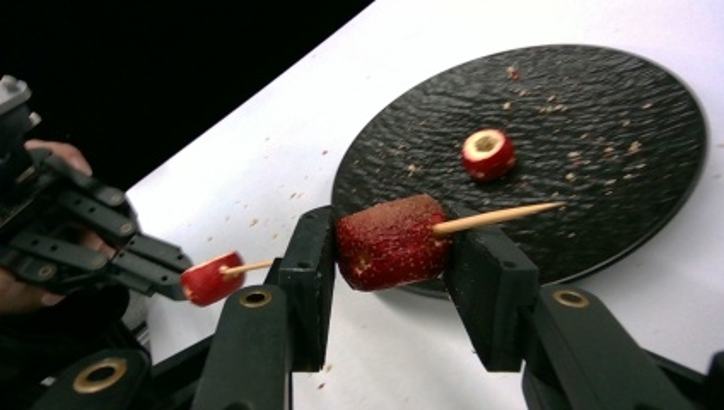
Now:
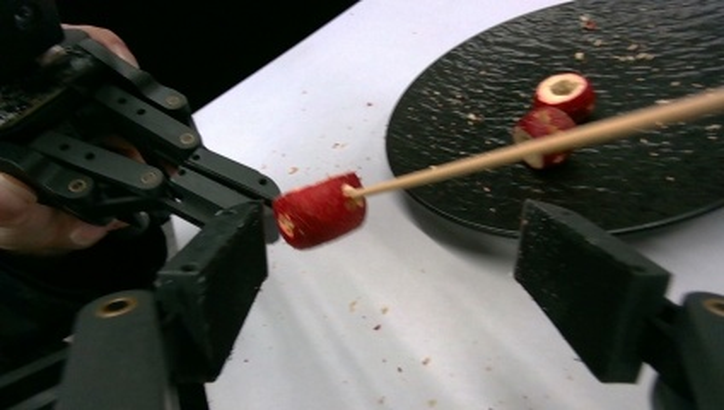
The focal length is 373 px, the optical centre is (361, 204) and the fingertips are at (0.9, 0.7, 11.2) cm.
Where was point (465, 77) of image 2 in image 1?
[407, 127]
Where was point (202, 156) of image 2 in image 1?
[136, 241]
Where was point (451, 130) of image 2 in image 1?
[393, 182]
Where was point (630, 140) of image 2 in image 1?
[546, 193]
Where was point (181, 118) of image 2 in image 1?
[123, 211]
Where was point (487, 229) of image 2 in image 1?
[417, 291]
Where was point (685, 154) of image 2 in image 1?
[587, 209]
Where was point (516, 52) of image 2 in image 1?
[453, 101]
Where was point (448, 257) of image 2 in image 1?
[384, 311]
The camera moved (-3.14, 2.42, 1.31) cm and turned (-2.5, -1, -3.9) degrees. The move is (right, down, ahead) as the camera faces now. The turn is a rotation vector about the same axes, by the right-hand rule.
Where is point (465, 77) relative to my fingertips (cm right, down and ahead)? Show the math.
In image 1: (407, 127)
Lens distortion: small
With the camera's turn undone = (407, 127) rotated by (2.5, 1, 3.9) degrees = (420, 113)
Shift in x = 420 - 465 = -45 px
Pixels from centre = 420 - 361 = 59 px
Depth = (focal length * move right - pixels from centre * move ahead) / shift = (373 * (-3.14) - 59 * 1.31) / (-45) = (-1171.22 - 77.29) / (-45) = -1248.51 / (-45) = 27.7 cm
Right of the camera = (x - centre x) * depth / focal length = (465 - 361) * 27.7 / 373 = 7.7 cm
Down from the camera = (y - centre y) * depth / focal length = (77 - 204) * 27.7 / 373 = -9.4 cm
From the fingertips = (right, down, depth) - fingertips = (7.7, -9.4, 27.7) - (0.9, 0.7, 11.2) = (6.8, -10.1, 16.5) cm
Would the fingertips close on that exact spot? no
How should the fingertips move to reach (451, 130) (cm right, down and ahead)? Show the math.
In image 1: (393, 182)
Lens distortion: small
With the camera's turn undone = (393, 182) rotated by (2.5, 1, 3.9) degrees = (402, 168)
Shift in x = 402 - 451 = -49 px
Pixels from centre = 402 - 361 = 41 px
Depth = (focal length * move right - pixels from centre * move ahead) / shift = (373 * (-3.14) - 41 * 1.31) / (-49) = (-1171.22 - 53.71) / (-49) = -1224.93 / (-49) = 25.0 cm
Right of the camera = (x - centre x) * depth / focal length = (451 - 361) * 25.0 / 373 = 6.0 cm
Down from the camera = (y - centre y) * depth / focal length = (130 - 204) * 25.0 / 373 = -5.0 cm
From the fingertips = (right, down, depth) - fingertips = (6.0, -5.0, 25.0) - (0.9, 0.7, 11.2) = (5.1, -5.7, 13.8) cm
Would the fingertips close on that exact spot? no
